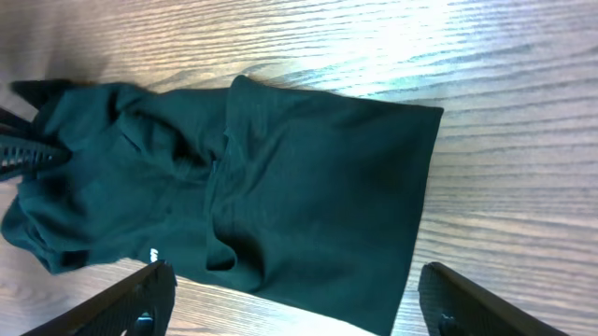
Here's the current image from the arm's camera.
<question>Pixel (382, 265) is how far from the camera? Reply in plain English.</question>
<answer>From where the picture was taken, pixel (382, 265) is about 258 millimeters away.</answer>
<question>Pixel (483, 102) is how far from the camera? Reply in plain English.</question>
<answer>From where the picture was taken, pixel (483, 102) is about 211 millimeters away.</answer>
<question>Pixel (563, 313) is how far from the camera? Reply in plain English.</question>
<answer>From where the picture was taken, pixel (563, 313) is about 227 millimeters away.</answer>
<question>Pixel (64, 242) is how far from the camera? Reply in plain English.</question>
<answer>From where the picture was taken, pixel (64, 242) is about 291 millimeters away.</answer>
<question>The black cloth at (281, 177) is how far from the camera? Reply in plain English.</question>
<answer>From where the picture was taken, the black cloth at (281, 177) is about 249 millimeters away.</answer>
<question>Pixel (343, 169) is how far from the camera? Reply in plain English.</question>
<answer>From where the picture was taken, pixel (343, 169) is about 237 millimeters away.</answer>
